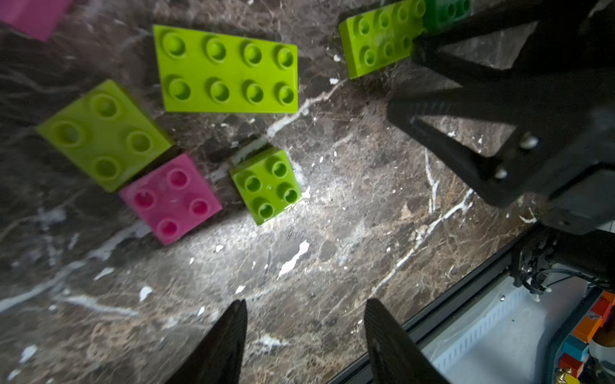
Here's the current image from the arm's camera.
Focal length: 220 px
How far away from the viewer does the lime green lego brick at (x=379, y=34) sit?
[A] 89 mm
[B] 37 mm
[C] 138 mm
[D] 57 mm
[C] 138 mm
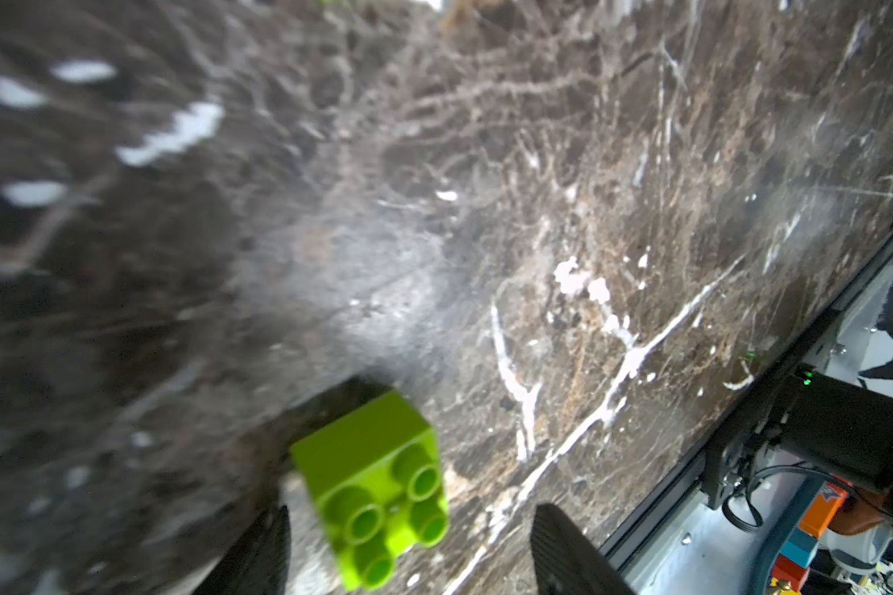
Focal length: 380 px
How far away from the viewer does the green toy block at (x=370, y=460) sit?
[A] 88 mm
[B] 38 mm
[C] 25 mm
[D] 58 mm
[A] 88 mm
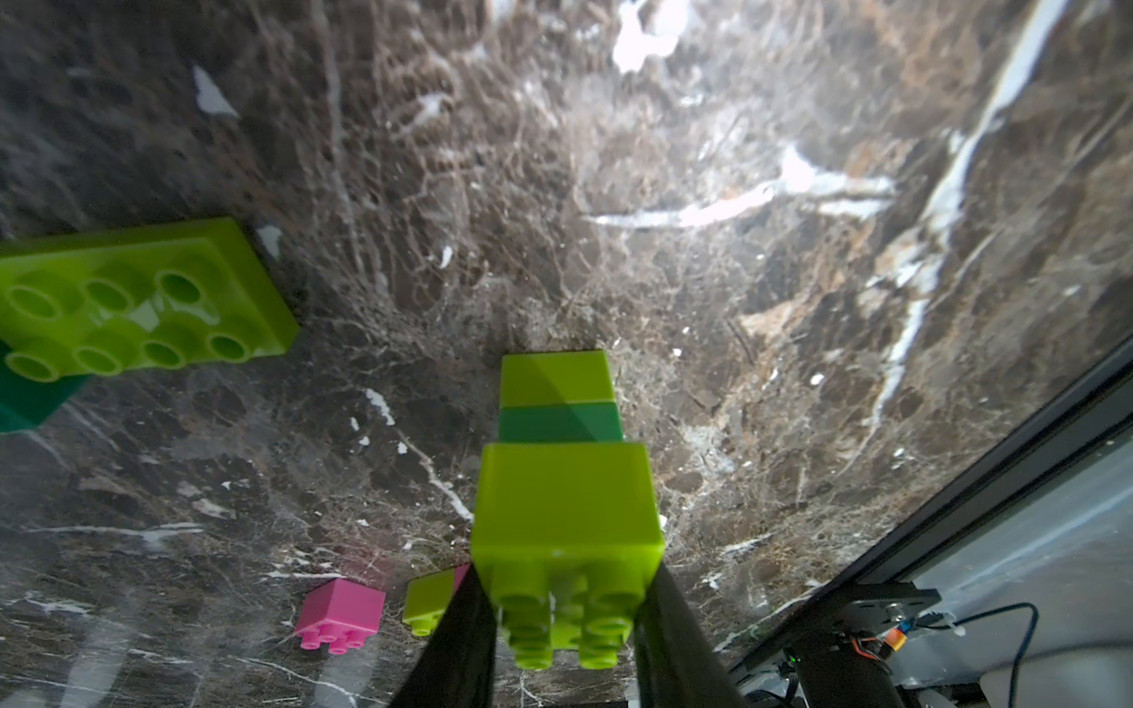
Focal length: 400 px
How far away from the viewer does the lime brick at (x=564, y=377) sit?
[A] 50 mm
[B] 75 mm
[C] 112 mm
[C] 112 mm
